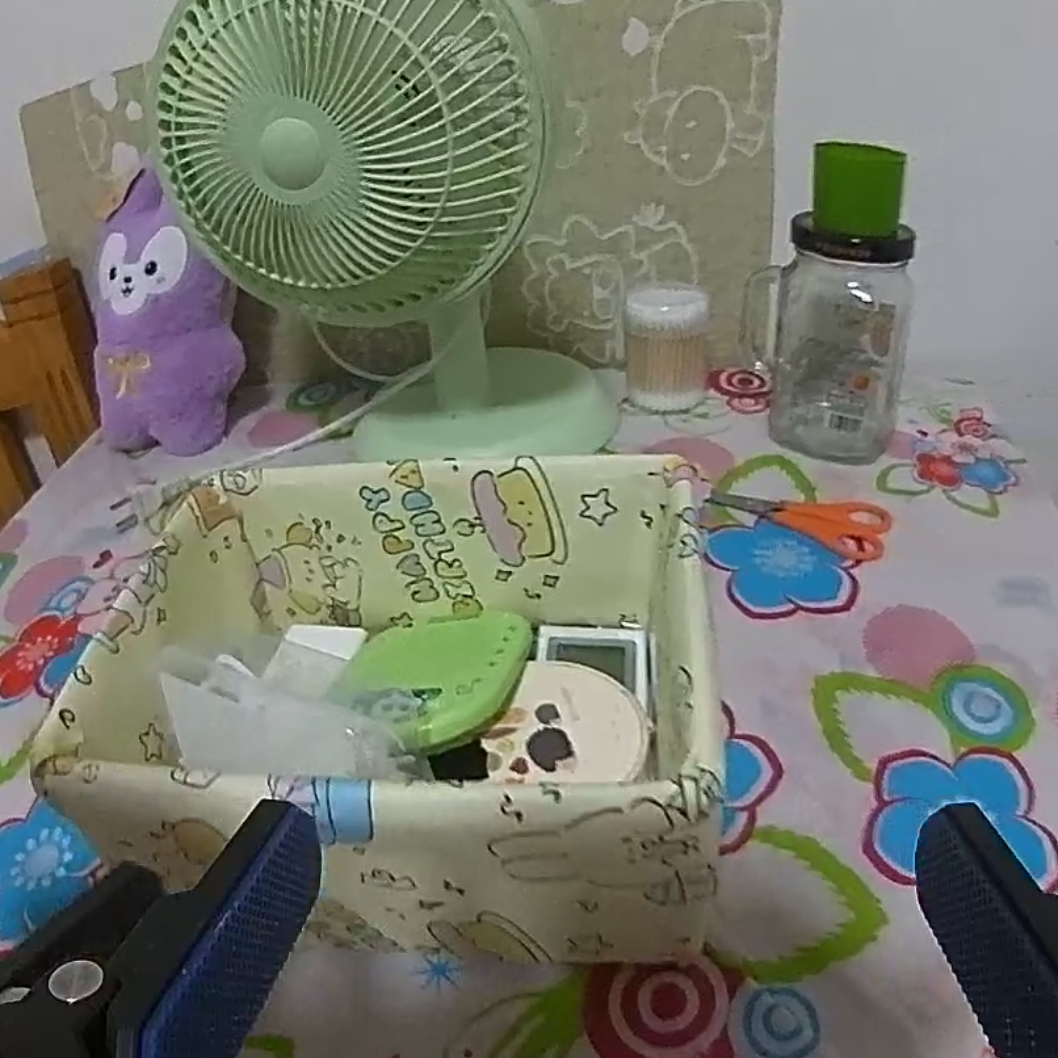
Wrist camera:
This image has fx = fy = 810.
Would a gripper nudging the fan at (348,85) straight to the image's closest side edge push it left or right?
a. left b. right
a

With depth measured from the camera, does `depth(the cotton-swab jar) > depth(the fan)` hold?
a. yes b. no
a

Which side of the cotton-swab jar is the inner side, facing the fan, in the image, right or left?
a. left b. right
a

Held up at the same distance, which would hide a larger area of the wall behind it, the pale yellow cartoon-print box at (545,868) or the cotton-swab jar?
a. the pale yellow cartoon-print box b. the cotton-swab jar
a

Would the cotton-swab jar slide through a gap that the pale yellow cartoon-print box at (545,868) only barely fits through?
a. no b. yes
b

If paint floods the photo upward from the bottom, does the cotton-swab jar stay clear of it longer than the fan?
a. no b. yes
a

